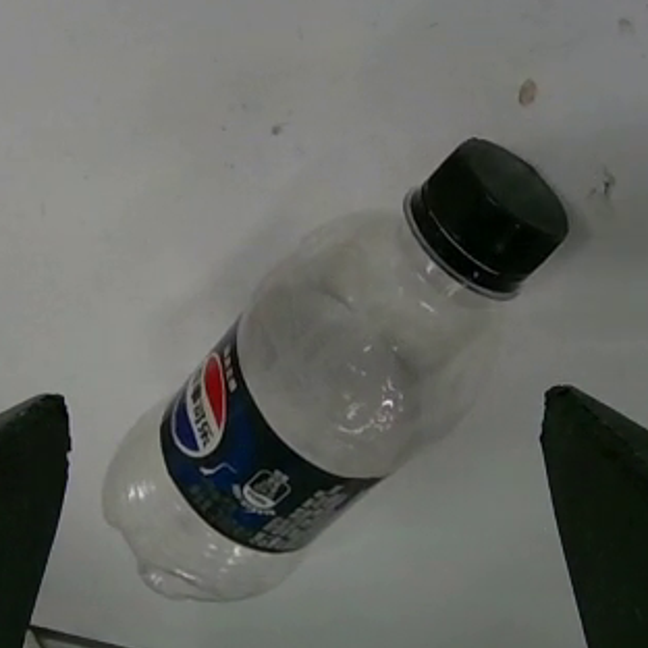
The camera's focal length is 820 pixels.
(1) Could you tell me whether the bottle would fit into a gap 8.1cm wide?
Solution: Yes
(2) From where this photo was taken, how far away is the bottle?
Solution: Roughly 17.9cm
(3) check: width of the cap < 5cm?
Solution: Yes
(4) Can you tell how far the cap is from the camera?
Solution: Roughly 15.9cm
